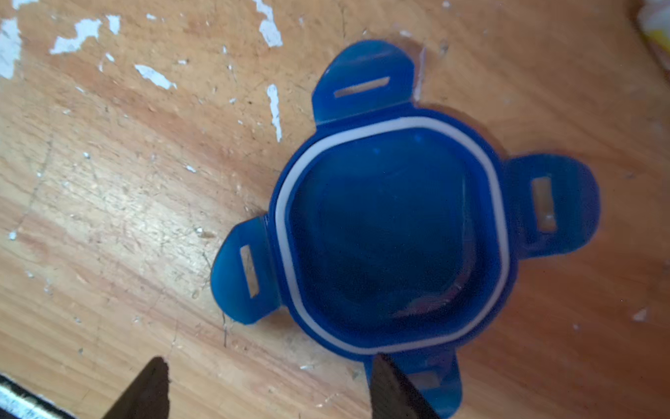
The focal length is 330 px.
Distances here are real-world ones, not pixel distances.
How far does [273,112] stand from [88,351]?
0.119m

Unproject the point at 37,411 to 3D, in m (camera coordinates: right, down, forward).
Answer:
(-0.130, 0.083, 0.130)

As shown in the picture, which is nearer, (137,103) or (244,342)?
(137,103)

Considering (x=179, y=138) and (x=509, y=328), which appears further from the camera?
(x=509, y=328)

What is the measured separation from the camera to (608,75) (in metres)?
0.128

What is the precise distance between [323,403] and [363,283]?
49 mm

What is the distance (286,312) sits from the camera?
0.429 ft

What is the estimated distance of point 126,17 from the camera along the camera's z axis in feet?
0.345

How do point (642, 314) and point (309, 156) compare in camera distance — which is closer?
point (309, 156)

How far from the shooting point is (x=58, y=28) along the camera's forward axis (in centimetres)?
10.3

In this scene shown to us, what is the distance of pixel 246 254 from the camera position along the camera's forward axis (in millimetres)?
117

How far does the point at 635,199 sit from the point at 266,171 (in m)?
0.127

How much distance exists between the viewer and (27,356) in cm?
12.3

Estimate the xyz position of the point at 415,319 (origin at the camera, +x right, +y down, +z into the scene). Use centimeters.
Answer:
(2.7, 3.7, 13.3)

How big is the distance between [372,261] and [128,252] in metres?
0.094

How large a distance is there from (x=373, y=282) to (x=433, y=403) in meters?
0.045

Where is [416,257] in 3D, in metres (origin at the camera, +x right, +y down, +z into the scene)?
(0.028, 0.015, 0.131)

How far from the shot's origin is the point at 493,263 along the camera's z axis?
12.9cm

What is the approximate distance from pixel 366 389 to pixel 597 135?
0.386 feet

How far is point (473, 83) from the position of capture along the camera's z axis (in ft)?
0.405

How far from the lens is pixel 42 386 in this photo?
0.126 m
